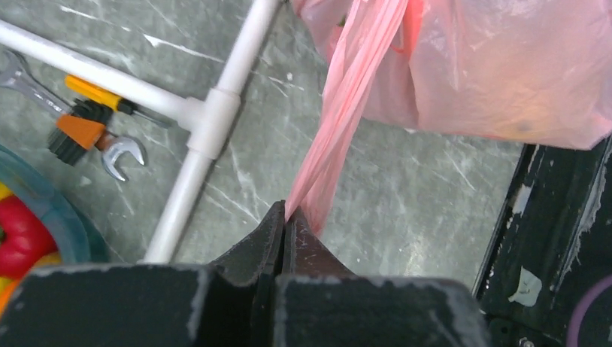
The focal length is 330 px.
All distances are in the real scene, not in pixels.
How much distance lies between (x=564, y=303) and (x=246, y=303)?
1.284ft

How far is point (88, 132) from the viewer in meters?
0.346

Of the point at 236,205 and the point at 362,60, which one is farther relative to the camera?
the point at 236,205

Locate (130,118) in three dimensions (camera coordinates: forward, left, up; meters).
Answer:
(0.362, 0.198, 0.062)

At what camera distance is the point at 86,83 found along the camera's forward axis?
35.2 cm

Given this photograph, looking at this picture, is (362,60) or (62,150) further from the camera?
(62,150)

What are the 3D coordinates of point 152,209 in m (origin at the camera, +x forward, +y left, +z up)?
(0.355, 0.170, -0.040)

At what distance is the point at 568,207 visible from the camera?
32.4 cm

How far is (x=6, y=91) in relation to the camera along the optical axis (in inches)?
14.76

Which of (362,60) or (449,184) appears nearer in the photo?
(362,60)

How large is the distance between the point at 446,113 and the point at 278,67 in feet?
0.688

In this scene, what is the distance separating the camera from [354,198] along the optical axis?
0.341 m

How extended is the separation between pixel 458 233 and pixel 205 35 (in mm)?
347

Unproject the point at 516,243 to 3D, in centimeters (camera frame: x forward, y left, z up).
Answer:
(32.6, -21.2, -7.0)

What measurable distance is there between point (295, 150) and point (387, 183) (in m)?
0.103

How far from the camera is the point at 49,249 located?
30.0 centimetres

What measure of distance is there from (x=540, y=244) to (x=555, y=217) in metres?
0.031

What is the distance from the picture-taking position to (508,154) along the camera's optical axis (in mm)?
334

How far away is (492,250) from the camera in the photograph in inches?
12.93

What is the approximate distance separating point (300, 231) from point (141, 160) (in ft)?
0.997

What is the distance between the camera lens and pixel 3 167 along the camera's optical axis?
0.285 metres
